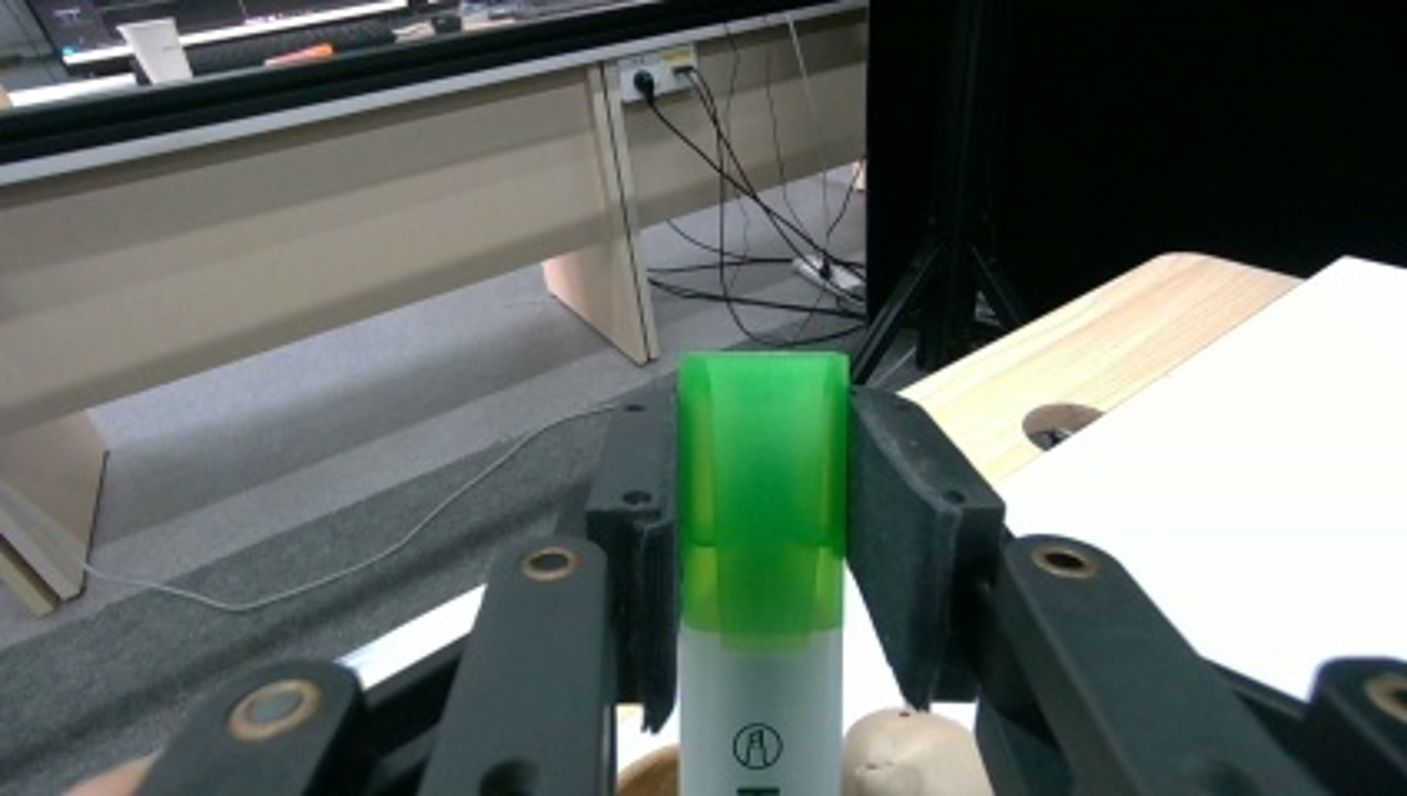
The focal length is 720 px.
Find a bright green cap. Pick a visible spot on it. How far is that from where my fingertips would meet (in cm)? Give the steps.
Where the fingertips would meet: at (765, 446), depth ≈ 11.4 cm
Bright green cap: at (764, 402), depth ≈ 9.5 cm
Forward = object depth − fingertip depth = 9.5 − 11.4 = -1.9 cm
Right of the fingertips ≈ -0.2 cm
Down from the fingertips ≈ -0.7 cm
Straight-line distance = √(forward² + right² + down²) = √((-1.9)² + (-0.2)² + (-0.7)²) = 2.0 cm
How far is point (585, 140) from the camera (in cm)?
146.7
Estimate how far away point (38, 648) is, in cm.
124.3
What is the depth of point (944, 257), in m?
1.401
